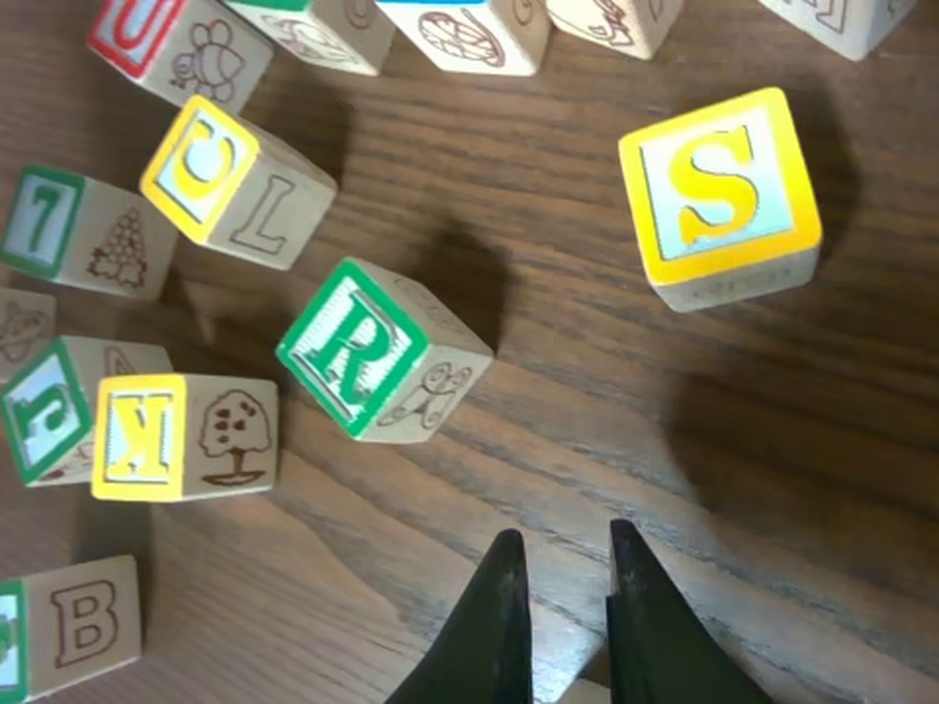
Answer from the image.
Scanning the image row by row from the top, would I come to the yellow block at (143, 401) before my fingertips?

Yes.

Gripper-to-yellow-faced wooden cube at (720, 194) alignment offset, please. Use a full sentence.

Move 3 cm right and 5 cm up to align with the yellow-faced wooden cube at (720, 194).

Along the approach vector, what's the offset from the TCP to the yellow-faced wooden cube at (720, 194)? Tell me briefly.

Approximately 4 cm.

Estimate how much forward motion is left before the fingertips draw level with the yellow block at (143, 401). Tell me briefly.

About 6 cm.

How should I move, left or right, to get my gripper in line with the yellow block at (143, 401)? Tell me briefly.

I'm going with left.

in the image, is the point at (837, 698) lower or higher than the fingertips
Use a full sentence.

In the image, the point at (837, 698) appears lower than the fingertips.

